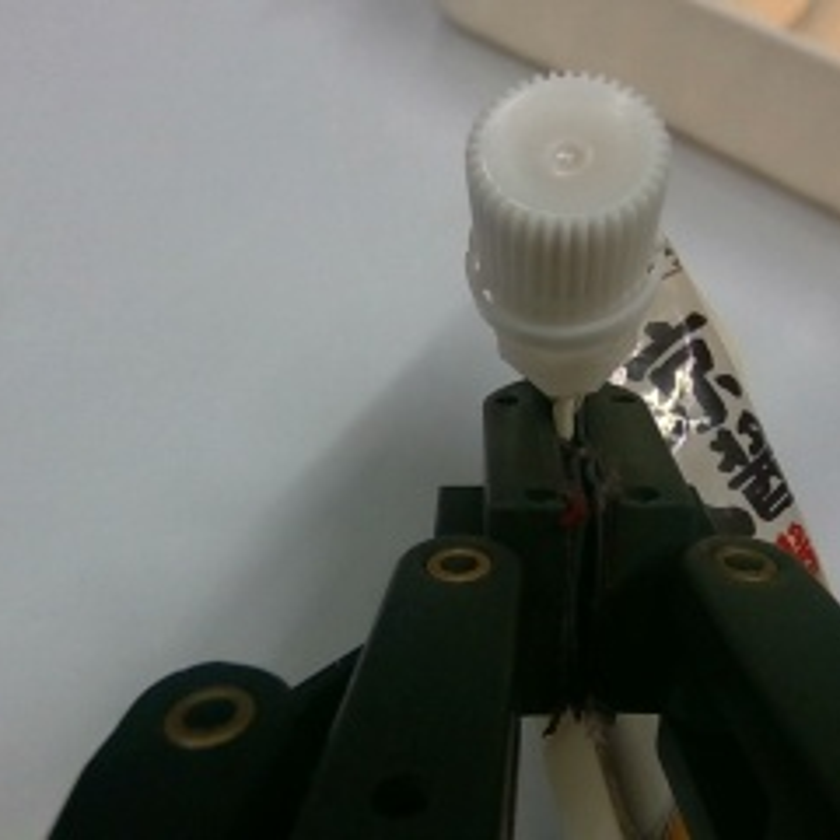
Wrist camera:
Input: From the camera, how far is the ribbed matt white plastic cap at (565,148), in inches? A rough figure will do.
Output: 3 inches
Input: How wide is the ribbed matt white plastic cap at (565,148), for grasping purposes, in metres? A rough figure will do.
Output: 0.02 metres
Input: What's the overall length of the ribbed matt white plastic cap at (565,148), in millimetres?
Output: 38 millimetres
